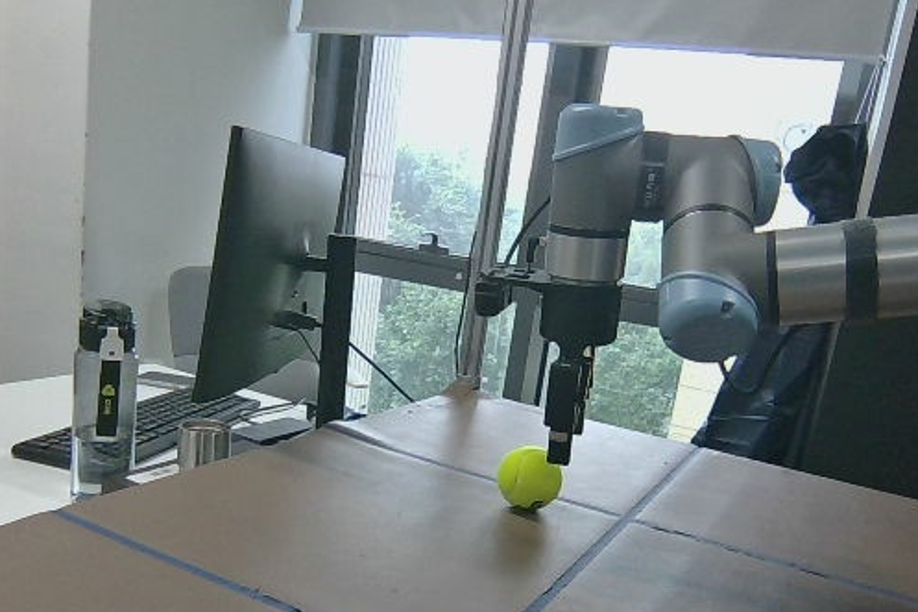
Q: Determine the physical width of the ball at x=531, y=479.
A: roughly 6.5 cm
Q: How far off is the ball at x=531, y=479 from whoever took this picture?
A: The ball at x=531, y=479 sits about 87.8 cm away.
